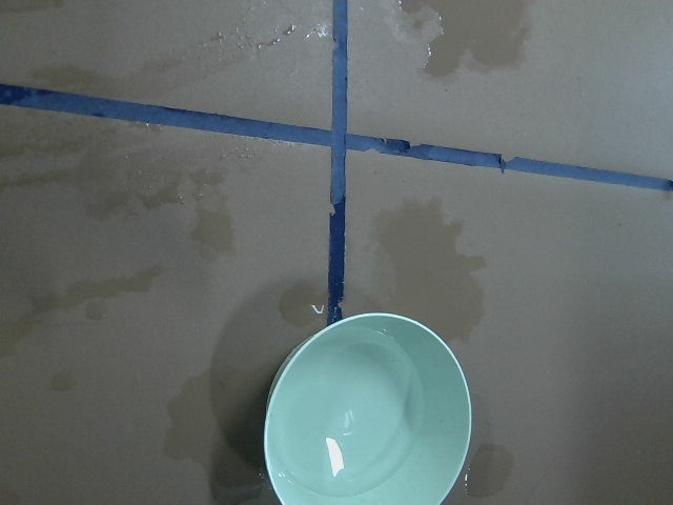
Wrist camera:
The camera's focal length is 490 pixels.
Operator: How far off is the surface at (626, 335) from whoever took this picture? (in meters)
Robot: I'd estimate 0.383m.
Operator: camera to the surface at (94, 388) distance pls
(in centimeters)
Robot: 24.7cm, roughly.
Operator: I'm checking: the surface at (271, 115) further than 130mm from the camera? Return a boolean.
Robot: true
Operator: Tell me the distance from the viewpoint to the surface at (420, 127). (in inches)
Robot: Depth: 12.7in.
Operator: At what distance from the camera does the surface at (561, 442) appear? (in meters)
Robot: About 0.355m.
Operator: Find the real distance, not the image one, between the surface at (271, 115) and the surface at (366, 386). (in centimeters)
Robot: It comes to 17.1cm.
